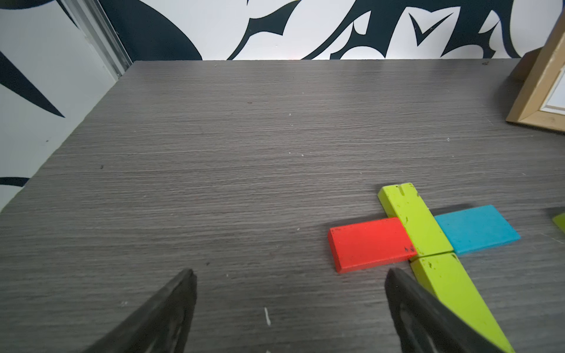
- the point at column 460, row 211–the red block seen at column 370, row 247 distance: 0.095 metres
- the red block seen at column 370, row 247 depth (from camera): 0.153 metres
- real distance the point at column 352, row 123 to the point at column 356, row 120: 0.010 metres
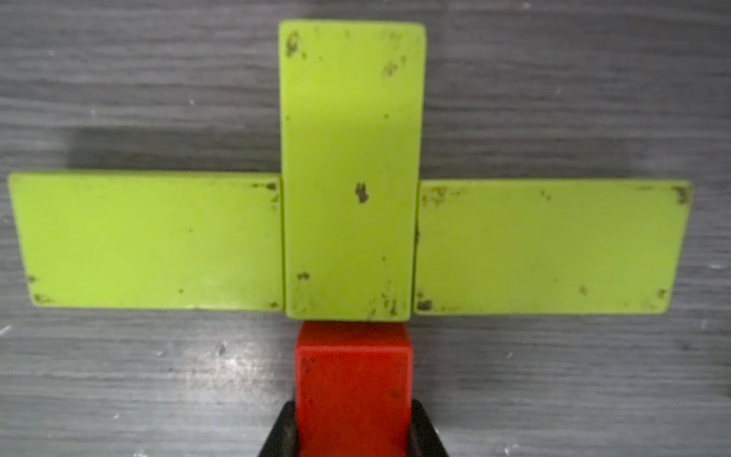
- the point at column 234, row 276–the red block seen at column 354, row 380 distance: 0.036 metres
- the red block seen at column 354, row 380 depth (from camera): 0.075 metres
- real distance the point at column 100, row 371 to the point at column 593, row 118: 0.149 metres
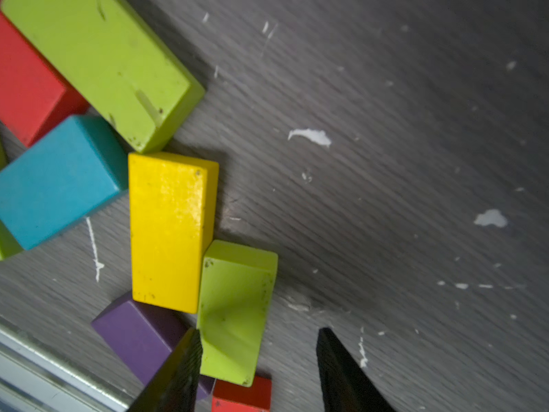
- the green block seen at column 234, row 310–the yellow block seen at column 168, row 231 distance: 0.040 metres
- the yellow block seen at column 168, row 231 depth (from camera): 0.086 metres
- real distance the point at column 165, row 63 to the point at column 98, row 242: 0.087 metres
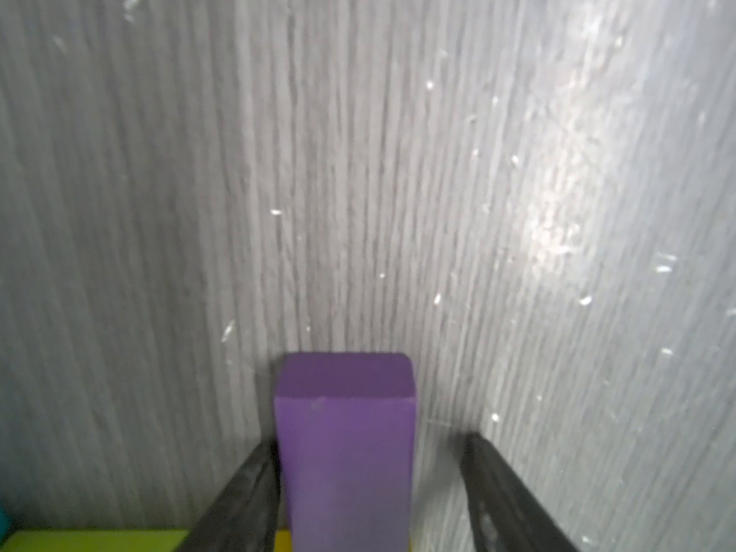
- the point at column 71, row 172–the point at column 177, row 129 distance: 0.023 metres
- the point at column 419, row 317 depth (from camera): 0.080 metres
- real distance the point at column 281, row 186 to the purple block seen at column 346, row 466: 0.058 metres
